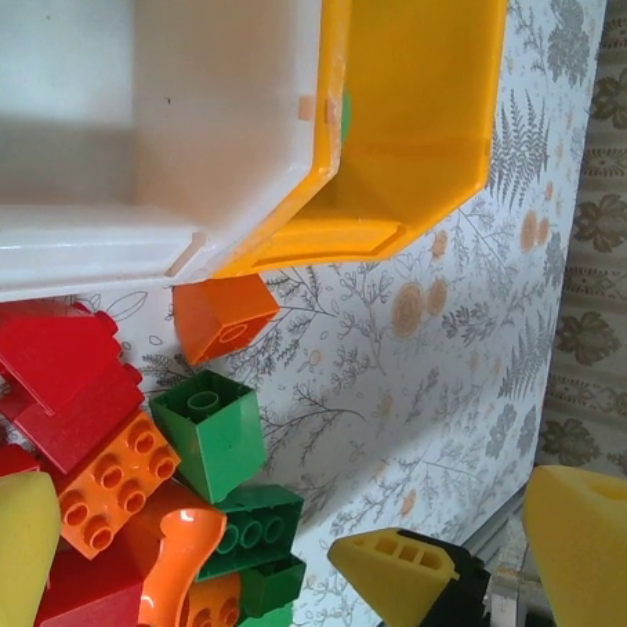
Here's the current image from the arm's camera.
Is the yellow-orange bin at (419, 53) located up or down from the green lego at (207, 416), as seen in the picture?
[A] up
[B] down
[A]

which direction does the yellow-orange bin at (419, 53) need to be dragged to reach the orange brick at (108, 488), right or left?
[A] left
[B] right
[A]

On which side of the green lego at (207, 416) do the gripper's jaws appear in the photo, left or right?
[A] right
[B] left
[A]

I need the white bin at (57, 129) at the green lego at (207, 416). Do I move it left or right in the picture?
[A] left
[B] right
[B]

